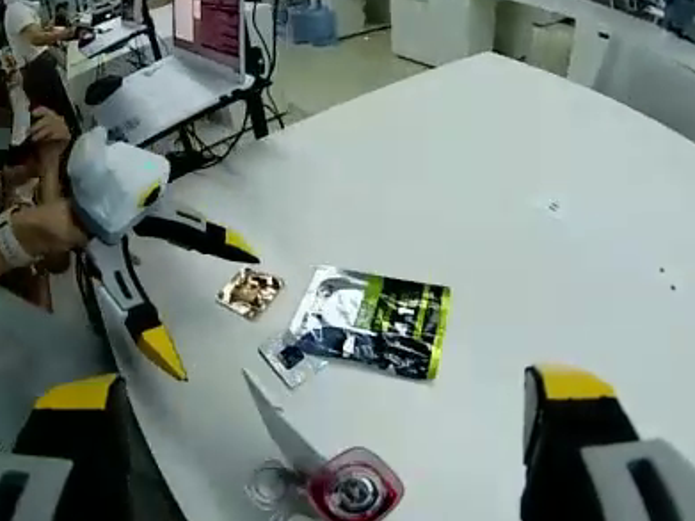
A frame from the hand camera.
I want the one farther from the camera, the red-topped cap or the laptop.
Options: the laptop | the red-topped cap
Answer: the laptop
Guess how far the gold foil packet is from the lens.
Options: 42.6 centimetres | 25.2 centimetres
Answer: 42.6 centimetres
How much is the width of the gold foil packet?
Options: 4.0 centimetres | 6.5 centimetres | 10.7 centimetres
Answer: 6.5 centimetres
